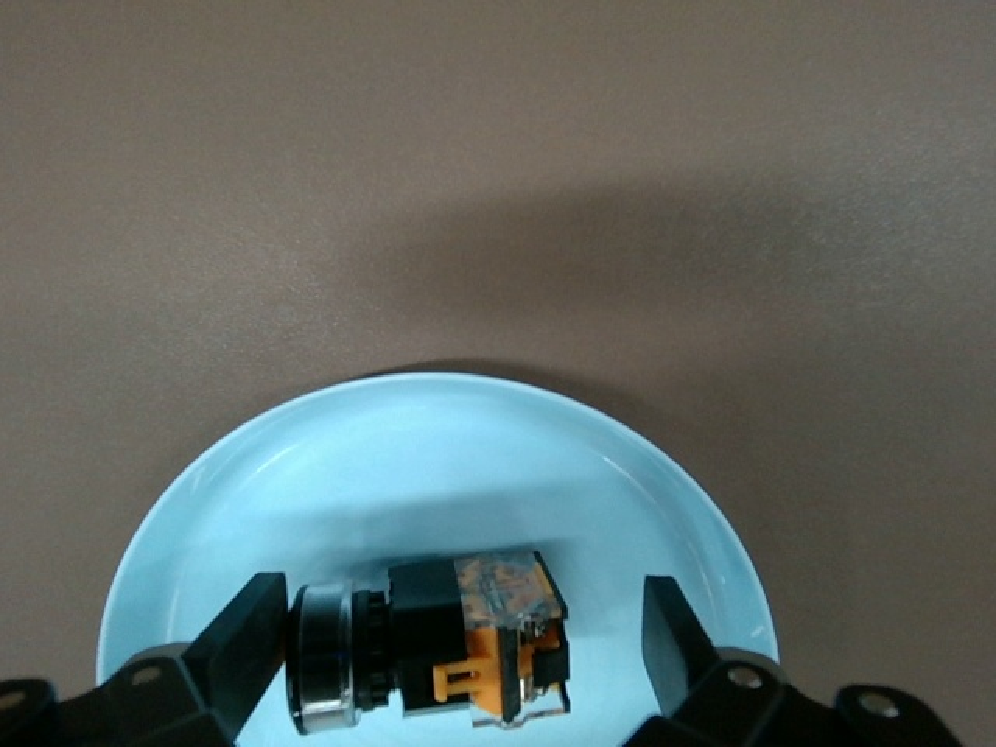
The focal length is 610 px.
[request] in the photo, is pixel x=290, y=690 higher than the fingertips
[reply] no
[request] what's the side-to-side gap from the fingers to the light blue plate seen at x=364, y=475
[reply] 0.027 meters to the left
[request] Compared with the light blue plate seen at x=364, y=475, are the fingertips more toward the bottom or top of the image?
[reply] bottom
